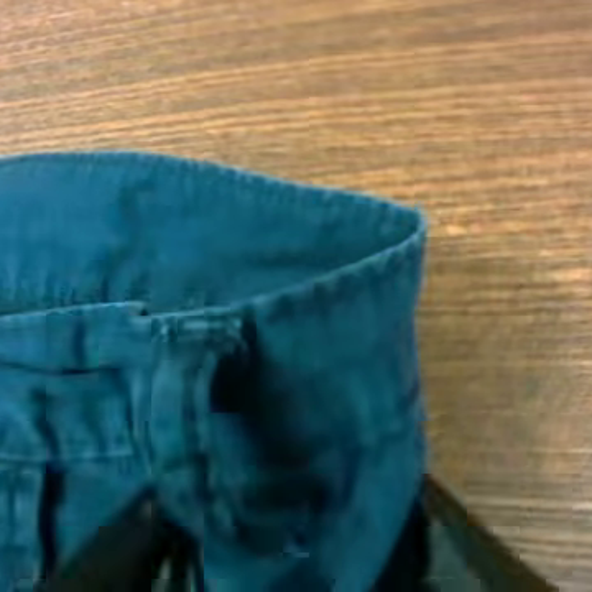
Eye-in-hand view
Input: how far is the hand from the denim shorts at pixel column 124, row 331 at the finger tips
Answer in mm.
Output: ~57 mm
